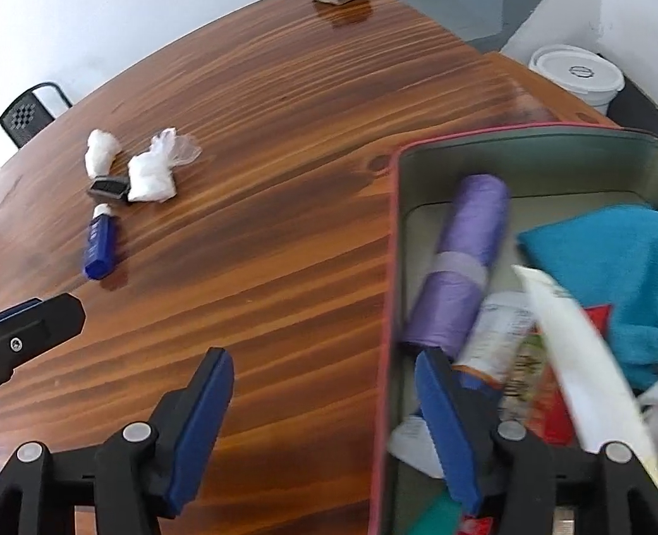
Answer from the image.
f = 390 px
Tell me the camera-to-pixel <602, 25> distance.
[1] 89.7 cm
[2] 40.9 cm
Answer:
1
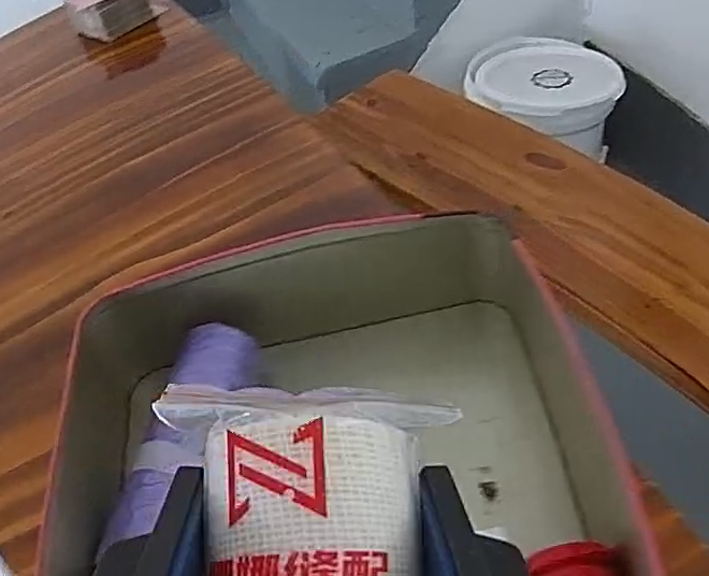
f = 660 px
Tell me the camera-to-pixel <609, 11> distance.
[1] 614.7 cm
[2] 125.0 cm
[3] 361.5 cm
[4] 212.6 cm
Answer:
2
